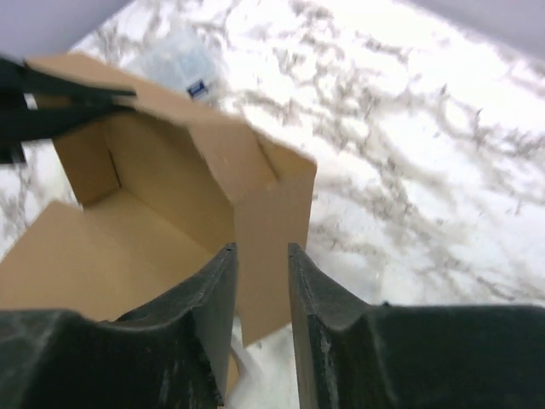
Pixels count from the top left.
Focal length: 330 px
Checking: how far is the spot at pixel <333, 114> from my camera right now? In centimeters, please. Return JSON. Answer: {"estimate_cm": 42.3}
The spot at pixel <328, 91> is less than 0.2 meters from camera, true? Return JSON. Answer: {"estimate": false}
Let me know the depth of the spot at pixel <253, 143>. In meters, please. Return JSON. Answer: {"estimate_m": 0.235}
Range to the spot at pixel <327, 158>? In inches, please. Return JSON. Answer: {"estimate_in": 15.6}
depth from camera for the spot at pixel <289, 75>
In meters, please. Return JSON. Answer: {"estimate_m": 0.476}
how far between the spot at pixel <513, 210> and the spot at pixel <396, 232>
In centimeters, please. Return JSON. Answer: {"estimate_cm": 10.8}
